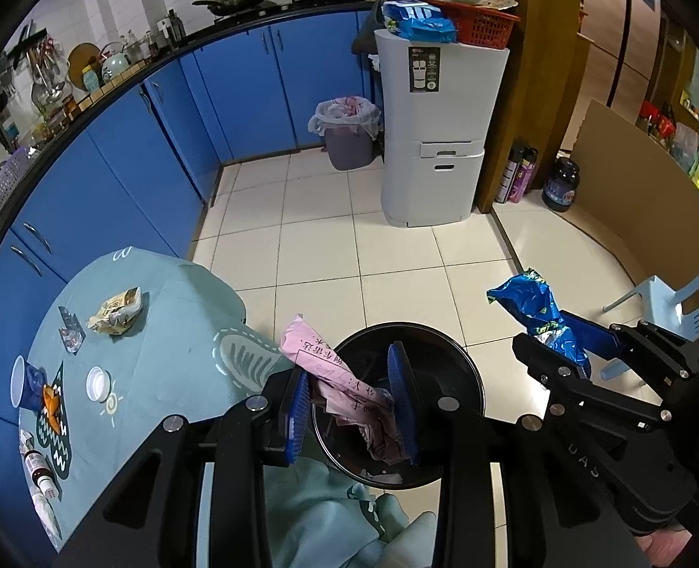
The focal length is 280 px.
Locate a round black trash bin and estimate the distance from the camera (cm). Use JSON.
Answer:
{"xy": [461, 356], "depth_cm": 33.7}

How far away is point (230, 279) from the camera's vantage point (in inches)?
39.23

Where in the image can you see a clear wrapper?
(71, 329)

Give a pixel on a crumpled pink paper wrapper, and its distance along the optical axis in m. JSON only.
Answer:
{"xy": [324, 366], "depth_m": 0.101}

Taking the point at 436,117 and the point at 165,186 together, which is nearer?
the point at 436,117

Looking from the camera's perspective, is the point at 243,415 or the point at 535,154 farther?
the point at 535,154

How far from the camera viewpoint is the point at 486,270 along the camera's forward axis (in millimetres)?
918

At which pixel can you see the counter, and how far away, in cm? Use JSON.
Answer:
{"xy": [160, 321], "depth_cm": 23.9}

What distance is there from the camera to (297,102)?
1136mm

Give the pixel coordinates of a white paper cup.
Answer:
(17, 381)

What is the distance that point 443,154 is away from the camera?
77.5cm

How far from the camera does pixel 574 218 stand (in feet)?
3.15

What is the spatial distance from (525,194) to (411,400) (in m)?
1.32

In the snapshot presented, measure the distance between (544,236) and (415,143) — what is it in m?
0.66

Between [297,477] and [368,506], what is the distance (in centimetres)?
12.2

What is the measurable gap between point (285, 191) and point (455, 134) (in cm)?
80.9

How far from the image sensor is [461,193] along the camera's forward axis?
0.92m

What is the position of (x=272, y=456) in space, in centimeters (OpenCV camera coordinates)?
(-2.0, 4.6, 6.2)

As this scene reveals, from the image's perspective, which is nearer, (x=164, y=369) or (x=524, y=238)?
(x=164, y=369)

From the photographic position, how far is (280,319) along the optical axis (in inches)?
35.25

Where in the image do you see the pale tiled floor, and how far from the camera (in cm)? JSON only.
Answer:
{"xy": [397, 266], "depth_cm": 96.3}

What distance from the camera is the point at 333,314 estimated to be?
889mm

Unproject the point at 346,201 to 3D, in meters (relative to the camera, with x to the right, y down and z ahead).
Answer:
(-0.011, -0.347, 1.153)
